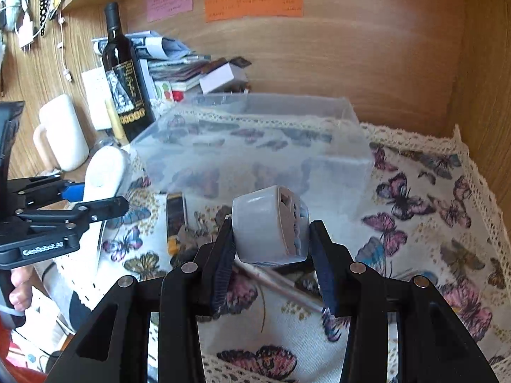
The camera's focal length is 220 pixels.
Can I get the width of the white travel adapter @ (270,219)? 1.6 inches
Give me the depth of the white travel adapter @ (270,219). 3.9 inches
